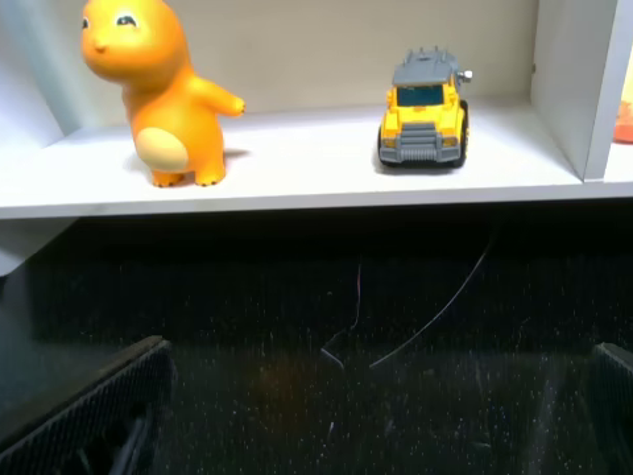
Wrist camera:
distance camera to the truck located at (422,112) (centimeters) = 29
the truck located at (422,112) long side (centimeters) = 8
the truck located at (422,112) - width (centimeters) = 6
